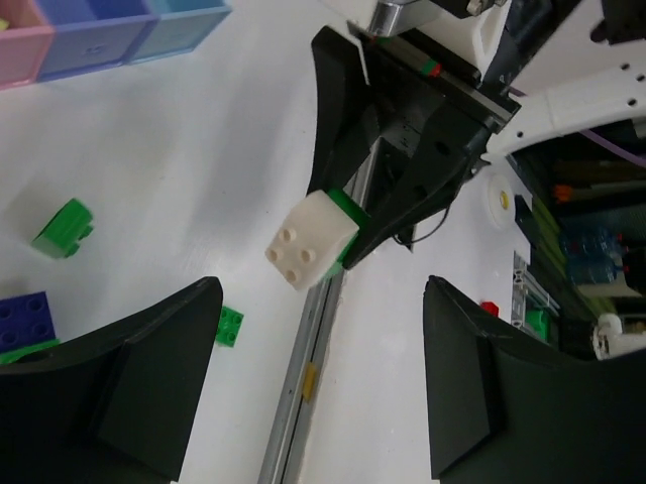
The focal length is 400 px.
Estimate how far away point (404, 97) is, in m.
0.179
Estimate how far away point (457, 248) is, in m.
0.710
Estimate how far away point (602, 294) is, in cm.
388.8
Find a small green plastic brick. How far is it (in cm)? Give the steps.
Pixel: (68, 227)
Endpoints: (52, 220), (78, 242)
Size in the image = √((78 - 52)² + (242 - 220)²) = 34 px
Physical size ≈ 2.1 cm
Distance = focal length × physical size / size in the image = 400 × 2.1 / 34 = 24.7 cm
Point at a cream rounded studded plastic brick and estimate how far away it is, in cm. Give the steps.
Pixel: (317, 229)
Endpoints: (280, 271), (340, 209)
Size in the image = √((340 - 280)² + (271 - 209)²) = 86 px
Physical size ≈ 4.9 cm
Distance = focal length × physical size / size in the image = 400 × 4.9 / 86 = 22.8 cm
